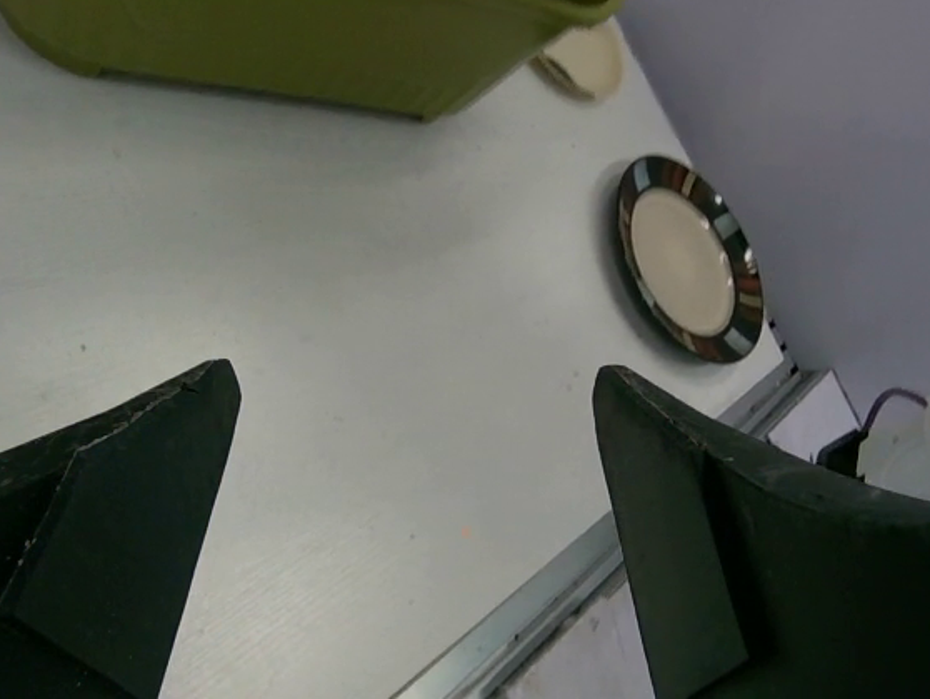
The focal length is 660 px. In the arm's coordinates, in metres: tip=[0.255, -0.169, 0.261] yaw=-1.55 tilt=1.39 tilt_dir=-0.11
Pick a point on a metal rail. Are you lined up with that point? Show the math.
Metal rail: at (524, 624)
Spot straight below the gripper: (153, 512)
Offset right in the image ≈ 0.248 m
Offset up in the image ≈ -0.048 m
Image right, in the arm's axes = (cos(yaw), sin(yaw)) = (cos(-1.55), sin(-1.55)) = (0.021, -1.000)
Image up, in the arm's axes = (-sin(yaw), cos(yaw)) = (1.000, 0.021)
Move = offset right × image right + offset up × image up = 0.248 × (0.021, -1.000) + (-0.048) × (1.000, 0.021) = (-0.043, -0.249) m
New position = tip + move = (0.255, -0.169) + (-0.043, -0.249) = (0.212, -0.418) m
Distance to move = √((-0.043)² + (-0.249)²) = 0.253 m
Lined up (within 0.02 m)? 0.253 ≥ 0.02, so no
